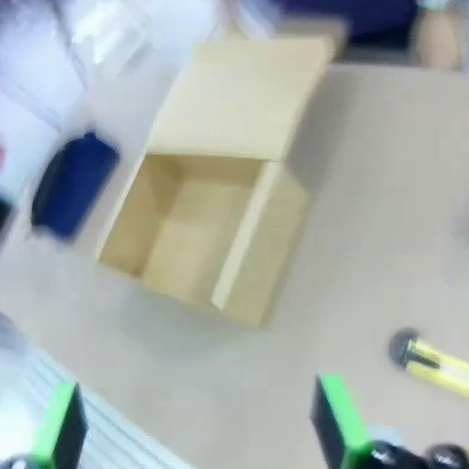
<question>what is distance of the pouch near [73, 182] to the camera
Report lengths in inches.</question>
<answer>Looks like 30.7 in.</answer>
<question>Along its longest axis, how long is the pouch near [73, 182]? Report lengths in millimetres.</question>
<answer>Approximately 204 mm.</answer>
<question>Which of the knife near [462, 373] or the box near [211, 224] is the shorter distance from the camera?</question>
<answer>Should be the knife.</answer>
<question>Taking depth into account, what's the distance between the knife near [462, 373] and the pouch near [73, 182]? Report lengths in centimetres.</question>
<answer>69.2 cm</answer>
